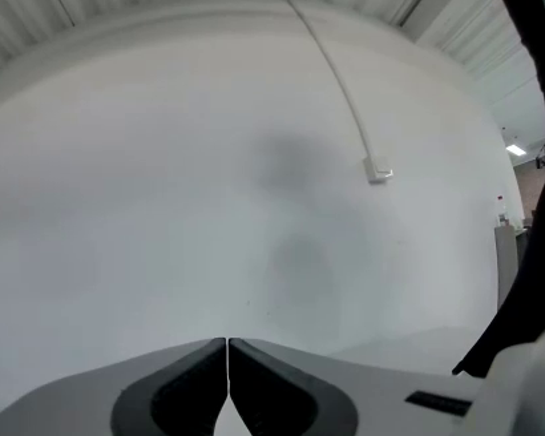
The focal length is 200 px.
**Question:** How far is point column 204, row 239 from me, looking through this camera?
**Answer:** That's 473 mm.

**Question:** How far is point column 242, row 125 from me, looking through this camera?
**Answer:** That's 560 mm.

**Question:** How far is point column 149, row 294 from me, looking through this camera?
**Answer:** That's 415 mm.

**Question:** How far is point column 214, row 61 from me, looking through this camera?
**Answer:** That's 599 mm.

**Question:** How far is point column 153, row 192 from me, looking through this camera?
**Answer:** That's 468 mm.

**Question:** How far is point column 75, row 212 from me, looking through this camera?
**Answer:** That's 405 mm.

